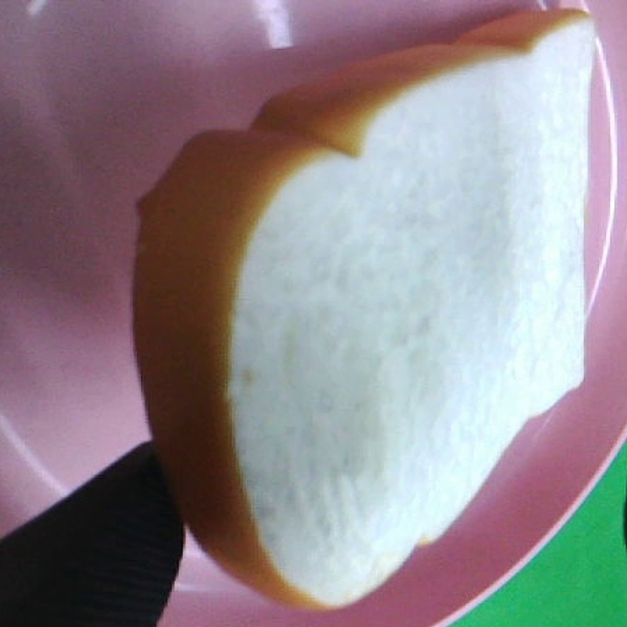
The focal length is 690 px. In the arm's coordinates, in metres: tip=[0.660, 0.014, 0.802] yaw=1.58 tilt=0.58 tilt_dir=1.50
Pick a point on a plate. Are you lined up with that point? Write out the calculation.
Plate: pixel (85, 94)
Spot straight below the gripper: (263, 350)
Offset right in the picture ≈ -0.031 m
Offset up in the picture ≈ 0.060 m
Picture right, in the arm's axes = (cos(yaw), sin(yaw)) = (cos(1.58), sin(1.58)) = (-0.009, 1.000)
Picture up, in the arm's axes = (-sin(yaw), cos(yaw)) = (-1.000, -0.009)
Move = offset right × picture right + offset up × picture up = -0.031 × (-0.009, 1.000) + 0.060 × (-1.000, -0.009) = (-0.060, -0.032) m
Goal = tip + move = (0.660, 0.014) + (-0.060, -0.032) = (0.600, -0.018) m
Length of the move = √((-0.060)² + (-0.032)²) = 0.068 m
Lined up (within 0.02 m)? 0.068 ≥ 0.02, so no
